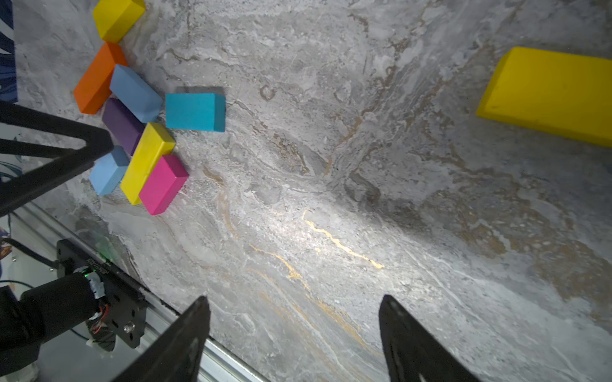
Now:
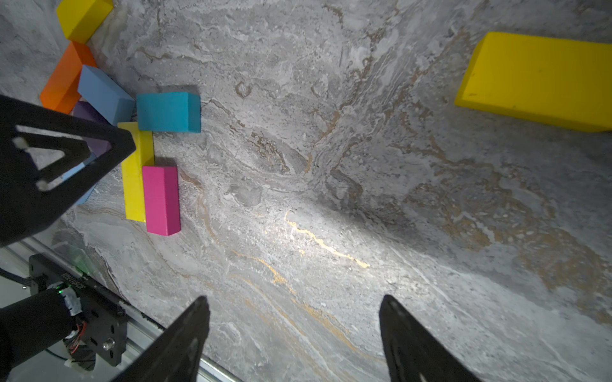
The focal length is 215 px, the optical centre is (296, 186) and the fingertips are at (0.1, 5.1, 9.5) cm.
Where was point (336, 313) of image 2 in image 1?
[349, 310]
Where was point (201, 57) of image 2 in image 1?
[228, 60]
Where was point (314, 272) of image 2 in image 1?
[329, 270]
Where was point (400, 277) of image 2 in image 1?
[414, 279]
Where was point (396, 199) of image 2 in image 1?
[413, 204]
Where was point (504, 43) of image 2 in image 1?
[529, 57]
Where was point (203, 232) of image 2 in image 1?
[222, 226]
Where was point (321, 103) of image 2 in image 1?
[343, 108]
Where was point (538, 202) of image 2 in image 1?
[556, 214]
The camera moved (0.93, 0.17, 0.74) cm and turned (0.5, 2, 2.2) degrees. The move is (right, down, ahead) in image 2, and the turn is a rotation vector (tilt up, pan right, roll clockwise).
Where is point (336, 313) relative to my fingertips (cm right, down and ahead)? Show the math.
Match in image 1: (349, 310)
Lens distortion: small
Corrected for the turn = (349, 310) rotated by (-0.5, -2, -2.2) degrees = (346, 309)
Parallax in x = 346 - 336 = 10 px
Pixels from centre = 346 - 296 = 50 px
Depth = (focal length * move right - pixels from centre * move ahead) / parallax = (215 * 0.93 - 50 * 0.74) / 10 = (199.95 - 37) / 10 = 162.95 / 10 = 16.3 cm
Right of the camera ~ 3.0 cm
Down from the camera ~ 9.0 cm
Offset = (right, down, depth) - fingertips = (3.0, 9.0, 16.3) - (0.1, 5.1, 9.5) = (2.9, 3.9, 6.8) cm
Between the fingers? no
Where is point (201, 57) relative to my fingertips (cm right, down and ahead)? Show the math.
Match in image 1: (228, 60)
Lens distortion: small
Corrected for the turn = (228, 60) rotated by (-0.5, -2, -2.2) degrees = (215, 64)
Parallax in x = 215 - 201 = 14 px
Pixels from centre = 215 - 296 = -81 px
Depth = (focal length * move right - pixels from centre * move ahead) / parallax = (215 * 0.93 - (-81) * 0.74) / 14 = (199.95 - (-59.94)) / 14 = 259.89 / 14 = 18.6 cm
Right of the camera ~ -8.2 cm
Down from the camera ~ -10.5 cm
Offset = (right, down, depth) - fingertips = (-8.2, -10.5, 18.6) - (0.1, 5.1, 9.5) = (-8.3, -15.6, 9.1) cm
Between the fingers? no
